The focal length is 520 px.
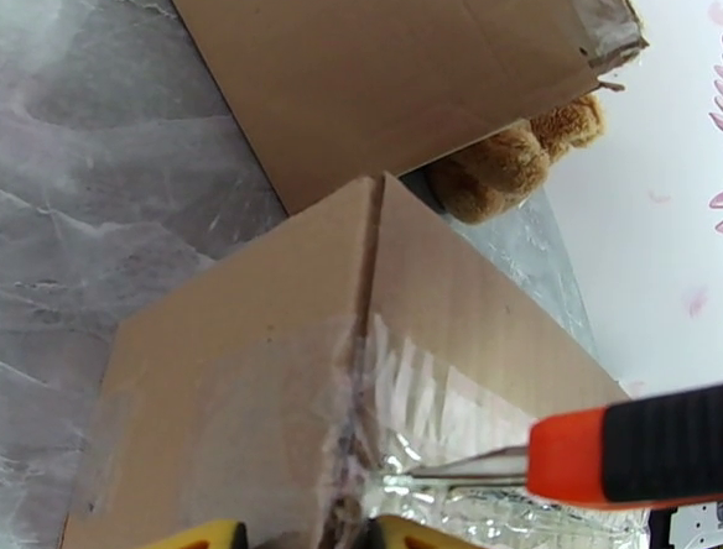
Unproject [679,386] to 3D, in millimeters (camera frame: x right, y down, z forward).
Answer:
(527, 179, 714)

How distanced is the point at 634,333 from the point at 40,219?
789mm

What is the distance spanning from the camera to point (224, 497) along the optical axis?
0.337 feet

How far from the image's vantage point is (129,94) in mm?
250

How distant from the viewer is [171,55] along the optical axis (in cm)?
27.8

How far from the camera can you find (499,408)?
0.13 meters

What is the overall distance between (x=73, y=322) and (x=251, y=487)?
15.1 centimetres

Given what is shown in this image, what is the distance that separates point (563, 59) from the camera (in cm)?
19.0

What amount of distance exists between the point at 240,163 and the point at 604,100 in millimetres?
574

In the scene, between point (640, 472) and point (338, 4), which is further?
point (338, 4)

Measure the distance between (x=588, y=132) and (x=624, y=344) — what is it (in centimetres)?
49.1

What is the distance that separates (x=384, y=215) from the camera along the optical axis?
112mm

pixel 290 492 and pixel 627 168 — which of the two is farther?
pixel 627 168

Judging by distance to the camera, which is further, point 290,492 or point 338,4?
point 338,4

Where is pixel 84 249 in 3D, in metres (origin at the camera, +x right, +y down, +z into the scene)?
(-0.126, -0.012, 0.215)

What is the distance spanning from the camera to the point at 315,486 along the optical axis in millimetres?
85

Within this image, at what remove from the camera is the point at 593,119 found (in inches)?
14.40
